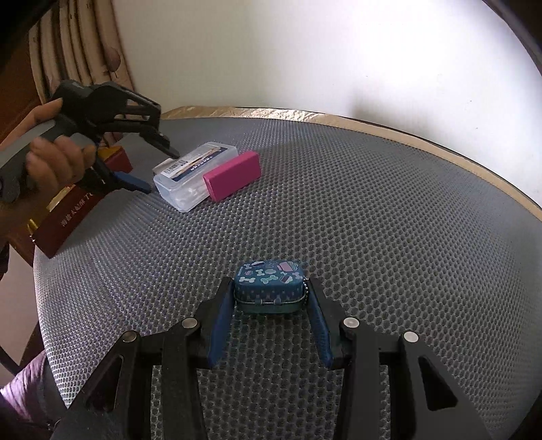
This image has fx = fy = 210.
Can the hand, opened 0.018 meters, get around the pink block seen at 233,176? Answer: nope
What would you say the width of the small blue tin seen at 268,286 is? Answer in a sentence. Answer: The estimated width of the small blue tin seen at 268,286 is 0.039 meters.
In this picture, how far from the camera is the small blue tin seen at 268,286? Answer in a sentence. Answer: The small blue tin seen at 268,286 lies at roughly 0.102 meters from the camera.
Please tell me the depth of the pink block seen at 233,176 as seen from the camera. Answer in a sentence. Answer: In this image, the depth of the pink block seen at 233,176 is roughly 0.205 meters.
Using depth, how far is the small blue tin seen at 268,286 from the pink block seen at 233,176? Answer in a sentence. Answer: A string stretched from the small blue tin seen at 268,286 to the pink block seen at 233,176 would measure 0.136 meters.
